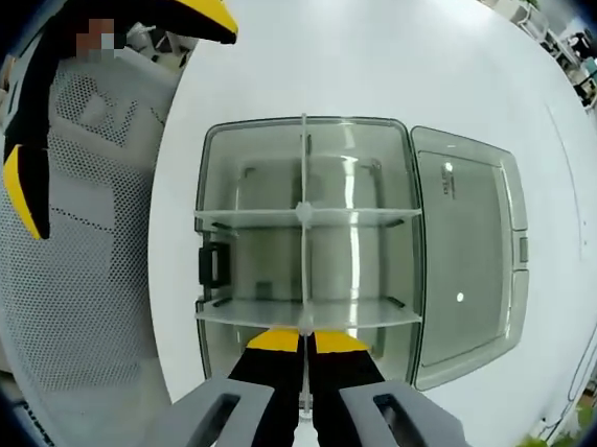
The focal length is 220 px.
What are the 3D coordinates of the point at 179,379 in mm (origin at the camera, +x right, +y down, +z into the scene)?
(-109, 139, 141)

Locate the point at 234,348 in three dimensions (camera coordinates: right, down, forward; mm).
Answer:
(-48, 92, 141)

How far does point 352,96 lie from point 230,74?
0.12m

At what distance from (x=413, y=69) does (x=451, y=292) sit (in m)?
0.21

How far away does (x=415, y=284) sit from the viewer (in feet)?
0.35

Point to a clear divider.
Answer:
(304, 171)

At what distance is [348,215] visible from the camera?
112mm

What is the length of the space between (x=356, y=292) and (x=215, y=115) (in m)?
0.18

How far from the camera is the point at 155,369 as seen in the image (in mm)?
154

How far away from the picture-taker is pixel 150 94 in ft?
0.55

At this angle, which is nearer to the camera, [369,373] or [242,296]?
[369,373]

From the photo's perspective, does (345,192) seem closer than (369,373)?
No

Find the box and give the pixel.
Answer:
[224,161]

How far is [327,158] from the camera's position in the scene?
0.509 ft

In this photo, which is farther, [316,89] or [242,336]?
[316,89]

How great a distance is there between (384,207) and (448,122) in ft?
0.37

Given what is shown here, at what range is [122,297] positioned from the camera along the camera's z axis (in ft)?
0.49

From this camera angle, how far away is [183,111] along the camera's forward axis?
176 millimetres

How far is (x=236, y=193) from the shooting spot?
0.16 meters
